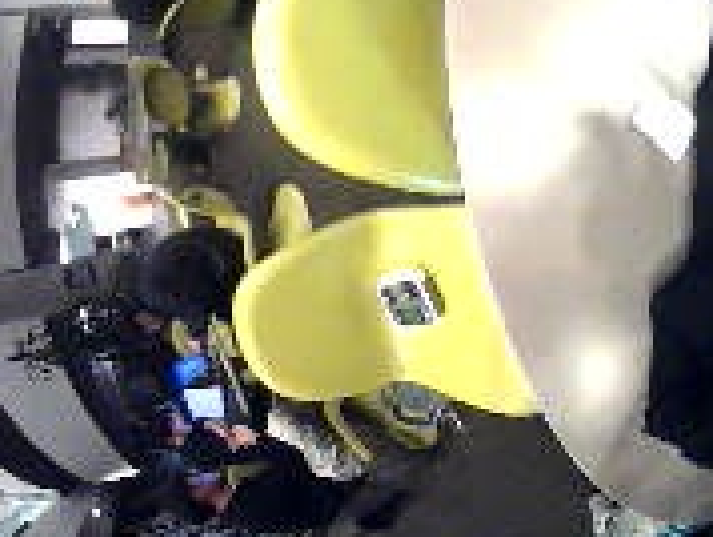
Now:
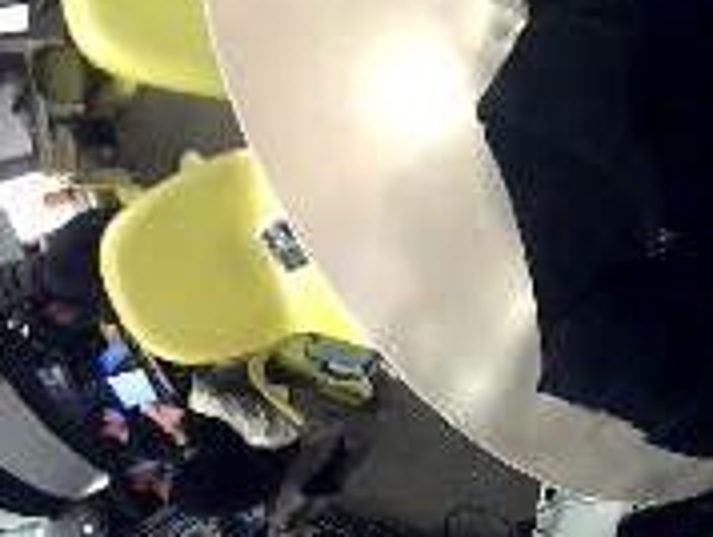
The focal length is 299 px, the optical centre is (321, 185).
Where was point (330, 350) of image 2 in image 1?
[406, 395]
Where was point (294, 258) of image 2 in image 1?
[415, 315]
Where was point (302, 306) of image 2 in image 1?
[411, 357]
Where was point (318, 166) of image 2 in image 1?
[546, 293]
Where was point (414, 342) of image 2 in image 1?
[576, 406]
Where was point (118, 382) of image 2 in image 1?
[193, 395]
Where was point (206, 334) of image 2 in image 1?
[315, 371]
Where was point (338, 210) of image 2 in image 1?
[552, 323]
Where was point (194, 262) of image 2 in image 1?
[319, 307]
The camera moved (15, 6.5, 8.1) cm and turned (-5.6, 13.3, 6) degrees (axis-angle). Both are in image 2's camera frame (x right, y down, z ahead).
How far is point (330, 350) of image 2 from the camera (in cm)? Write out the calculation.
Match in image 1: (406, 395)
Lens distortion: too large to triangulate
Depth ≈ 117.5 cm
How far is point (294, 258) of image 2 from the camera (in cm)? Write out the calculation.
Match in image 1: (415, 315)
Lens distortion: too large to triangulate
Depth ≈ 68.1 cm
